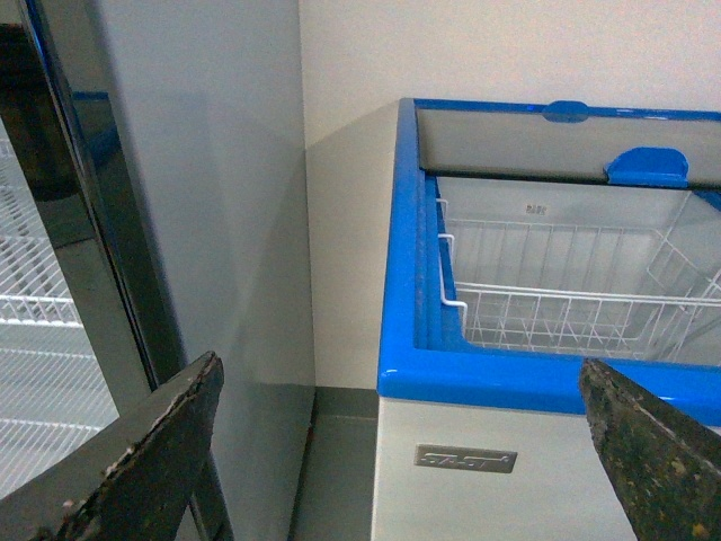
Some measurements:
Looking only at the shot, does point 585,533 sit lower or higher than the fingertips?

lower

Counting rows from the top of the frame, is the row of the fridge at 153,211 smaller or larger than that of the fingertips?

smaller

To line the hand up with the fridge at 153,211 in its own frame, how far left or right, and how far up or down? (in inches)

5.5 inches to the left, 1.5 inches down

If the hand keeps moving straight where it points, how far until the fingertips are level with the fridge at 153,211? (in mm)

192 millimeters

